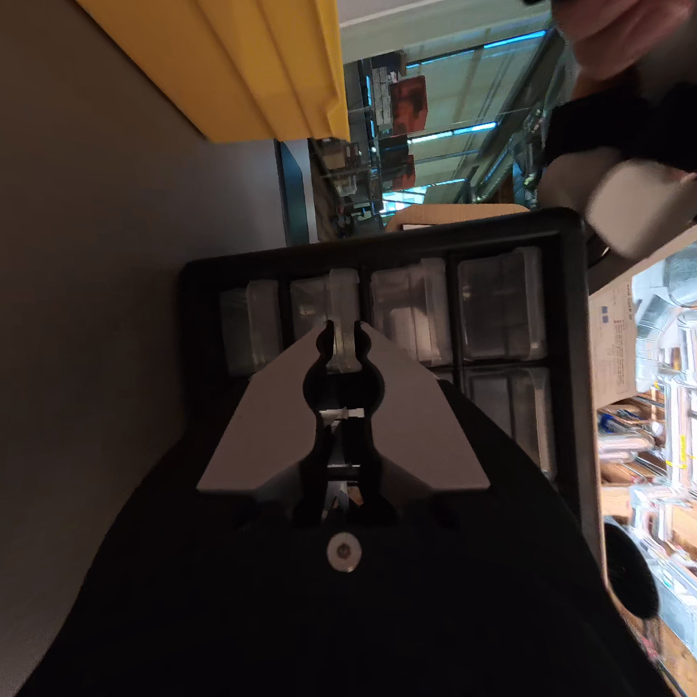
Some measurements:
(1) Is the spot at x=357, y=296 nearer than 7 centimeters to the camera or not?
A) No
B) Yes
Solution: A
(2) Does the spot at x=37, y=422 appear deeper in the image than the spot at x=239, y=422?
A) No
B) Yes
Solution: B
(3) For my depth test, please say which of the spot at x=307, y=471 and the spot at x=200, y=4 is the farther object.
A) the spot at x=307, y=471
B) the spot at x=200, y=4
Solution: B
